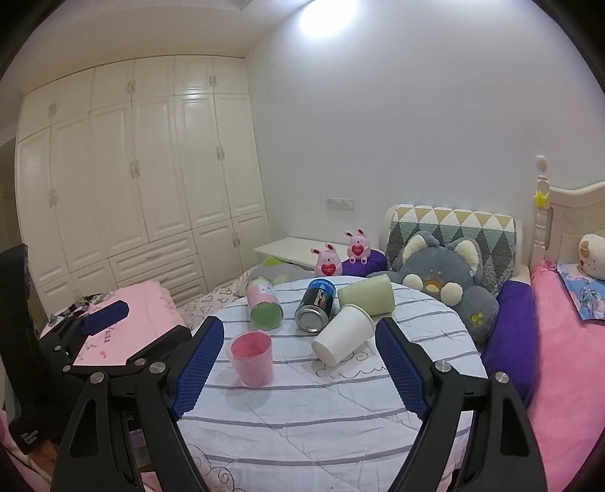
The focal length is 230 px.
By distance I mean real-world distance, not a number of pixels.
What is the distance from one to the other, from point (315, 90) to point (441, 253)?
142.0 centimetres

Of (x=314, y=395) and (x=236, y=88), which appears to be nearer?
(x=314, y=395)

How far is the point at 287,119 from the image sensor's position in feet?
5.593

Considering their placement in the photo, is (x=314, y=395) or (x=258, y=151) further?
(x=258, y=151)

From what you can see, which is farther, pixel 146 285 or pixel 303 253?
pixel 303 253

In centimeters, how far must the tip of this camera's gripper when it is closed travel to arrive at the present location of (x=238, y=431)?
23.1

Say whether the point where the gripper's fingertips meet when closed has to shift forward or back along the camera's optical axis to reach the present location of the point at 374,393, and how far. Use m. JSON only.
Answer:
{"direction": "forward", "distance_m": 0.144}

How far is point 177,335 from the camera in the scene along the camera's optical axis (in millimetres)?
137

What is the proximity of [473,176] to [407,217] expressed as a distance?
0.437 meters

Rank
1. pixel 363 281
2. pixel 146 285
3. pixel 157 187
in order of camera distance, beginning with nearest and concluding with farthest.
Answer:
pixel 363 281
pixel 146 285
pixel 157 187

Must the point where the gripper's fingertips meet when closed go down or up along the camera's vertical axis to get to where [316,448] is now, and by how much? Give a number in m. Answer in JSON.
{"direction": "down", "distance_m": 0.184}

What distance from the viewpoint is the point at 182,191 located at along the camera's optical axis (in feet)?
5.861

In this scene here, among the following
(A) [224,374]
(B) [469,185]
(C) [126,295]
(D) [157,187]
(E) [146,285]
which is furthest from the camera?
(D) [157,187]

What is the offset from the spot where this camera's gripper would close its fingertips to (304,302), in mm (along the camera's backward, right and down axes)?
(-306, 10, 46)

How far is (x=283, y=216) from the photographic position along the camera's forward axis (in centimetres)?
219.4

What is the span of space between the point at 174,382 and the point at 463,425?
0.314 meters

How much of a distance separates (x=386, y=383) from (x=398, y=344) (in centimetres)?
25.3

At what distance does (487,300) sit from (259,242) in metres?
2.092

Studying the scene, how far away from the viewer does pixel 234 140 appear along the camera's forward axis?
1.995 m

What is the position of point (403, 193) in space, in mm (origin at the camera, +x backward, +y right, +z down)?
(-1228, 614, -385)

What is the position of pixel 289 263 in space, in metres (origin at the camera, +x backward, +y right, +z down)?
(-1.600, -0.058, 0.030)

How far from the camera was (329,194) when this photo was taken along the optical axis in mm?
1674

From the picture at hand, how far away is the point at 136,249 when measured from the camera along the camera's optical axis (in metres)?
1.595

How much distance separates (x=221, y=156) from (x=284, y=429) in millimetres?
2193

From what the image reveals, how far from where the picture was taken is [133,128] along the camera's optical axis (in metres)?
1.351

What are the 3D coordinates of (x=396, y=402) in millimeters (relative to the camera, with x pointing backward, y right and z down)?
(-246, 131, 190)

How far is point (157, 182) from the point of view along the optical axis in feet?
5.317
